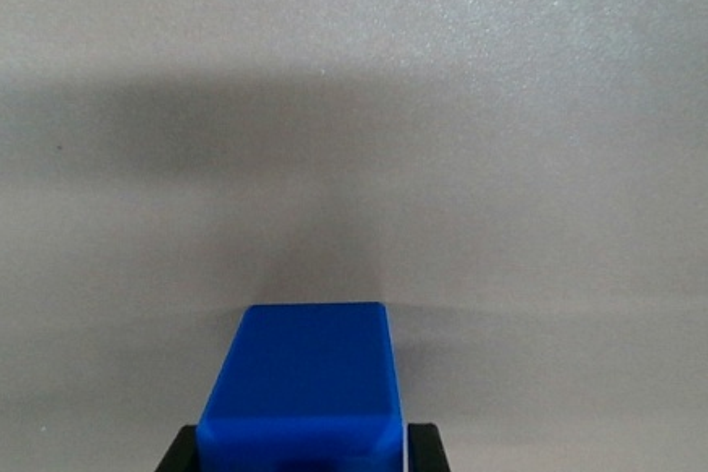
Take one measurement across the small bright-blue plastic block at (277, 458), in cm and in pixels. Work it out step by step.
True span: about 4.2 cm
Opposite edges: (201, 458), (402, 458)
Span in the image = 402 - 201 = 201 px
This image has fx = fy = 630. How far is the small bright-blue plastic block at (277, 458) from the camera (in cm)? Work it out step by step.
Distance = focal length * true span / span in the image = 630 * 4.2 / 201 = 13.2 cm
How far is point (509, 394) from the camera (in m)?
0.21
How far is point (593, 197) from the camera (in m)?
0.19
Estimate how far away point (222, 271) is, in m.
0.20
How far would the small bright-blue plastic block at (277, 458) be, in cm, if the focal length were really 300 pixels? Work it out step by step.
Distance = focal length * true span / span in the image = 300 * 4.2 / 201 = 6.3 cm
